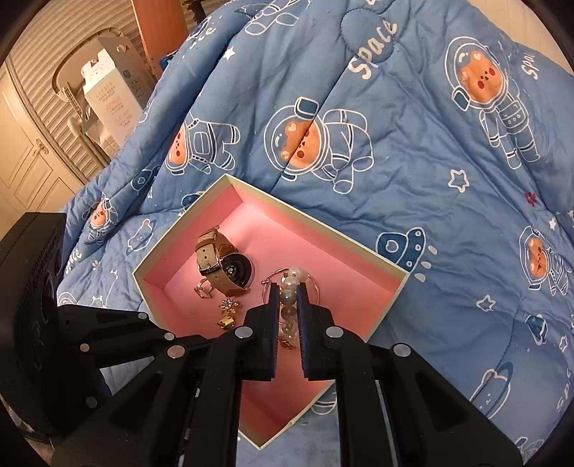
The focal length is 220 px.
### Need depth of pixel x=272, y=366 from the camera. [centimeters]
6.6 cm

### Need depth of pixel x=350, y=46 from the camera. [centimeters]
13.2 cm

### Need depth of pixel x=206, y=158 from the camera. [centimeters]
22.4 cm

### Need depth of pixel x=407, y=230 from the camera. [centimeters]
18.6 cm

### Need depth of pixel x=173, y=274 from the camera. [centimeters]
22.8 cm

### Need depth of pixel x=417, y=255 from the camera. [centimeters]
17.5 cm

